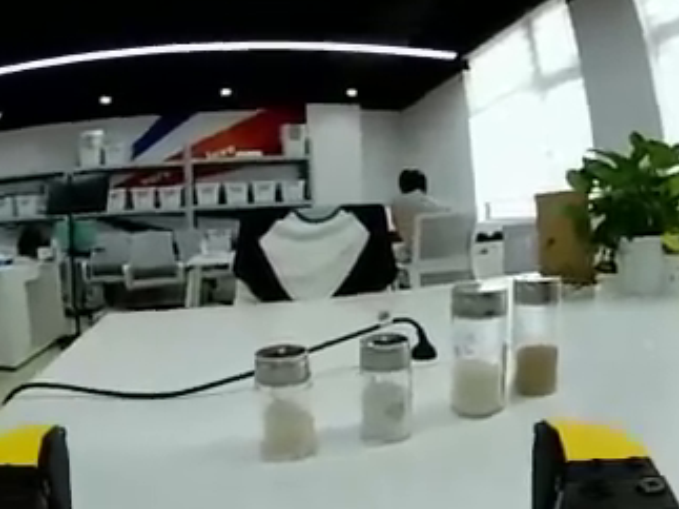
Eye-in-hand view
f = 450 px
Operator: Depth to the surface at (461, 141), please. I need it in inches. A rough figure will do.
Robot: 177
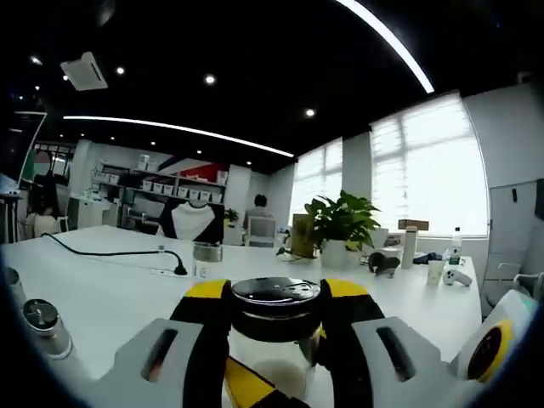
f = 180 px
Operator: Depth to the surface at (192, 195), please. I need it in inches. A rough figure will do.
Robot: 178
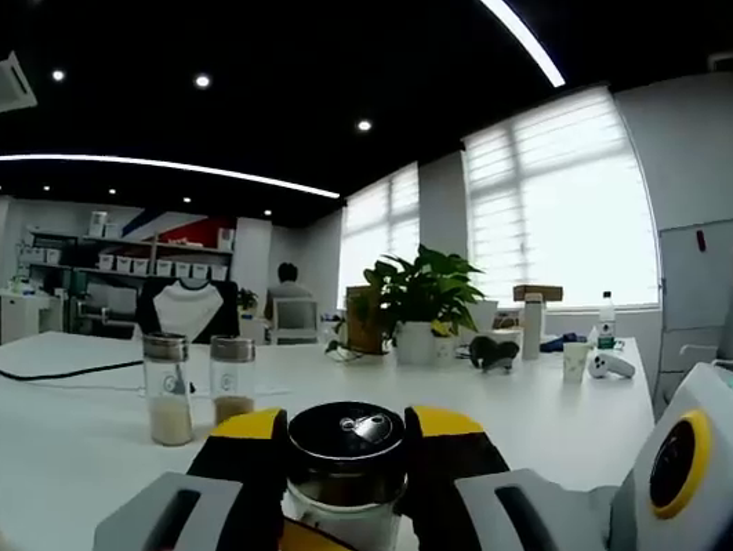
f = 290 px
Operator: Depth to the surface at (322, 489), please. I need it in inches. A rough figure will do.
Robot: 3
